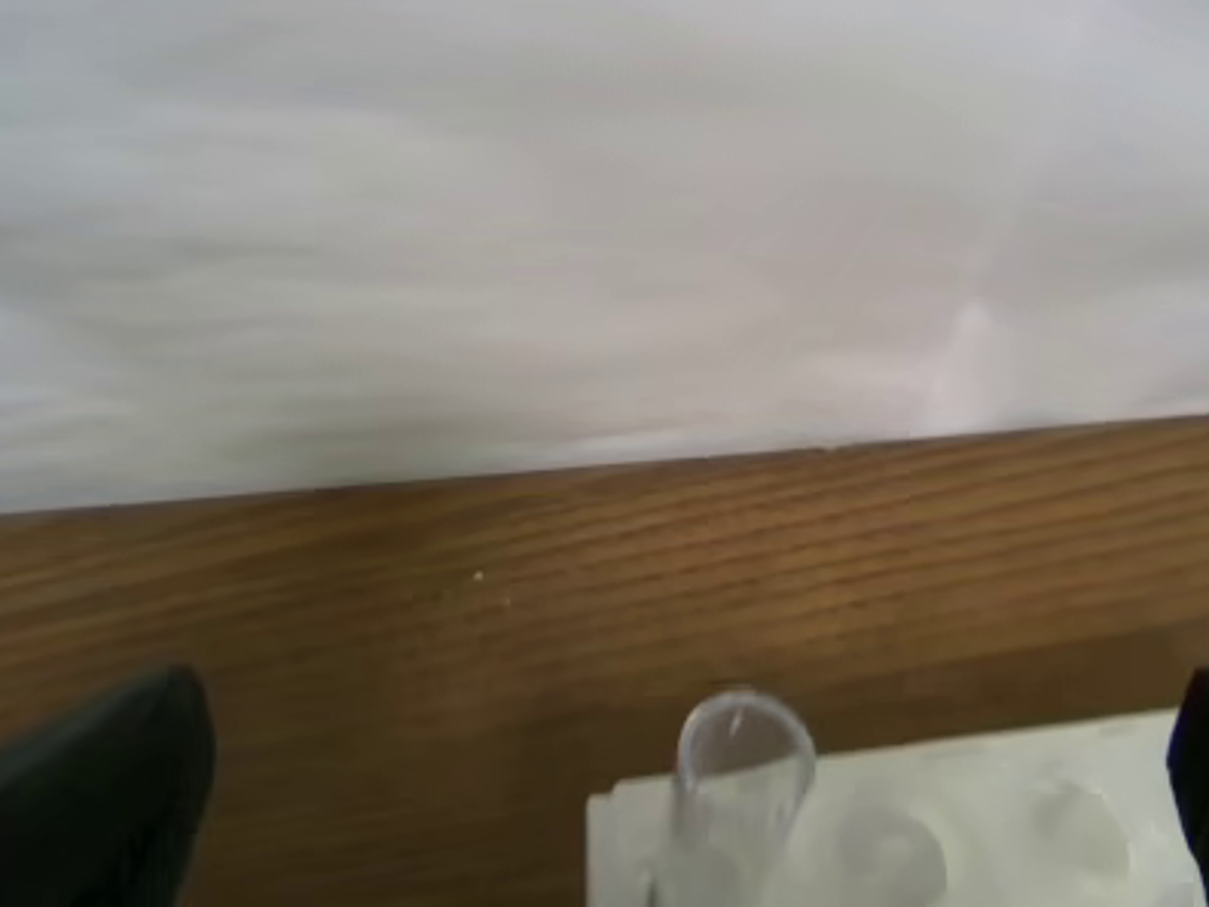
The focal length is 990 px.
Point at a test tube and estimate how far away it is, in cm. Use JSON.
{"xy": [715, 847], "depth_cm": 15.1}
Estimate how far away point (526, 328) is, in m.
0.279
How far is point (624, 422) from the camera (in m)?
0.314
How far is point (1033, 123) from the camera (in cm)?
26.0
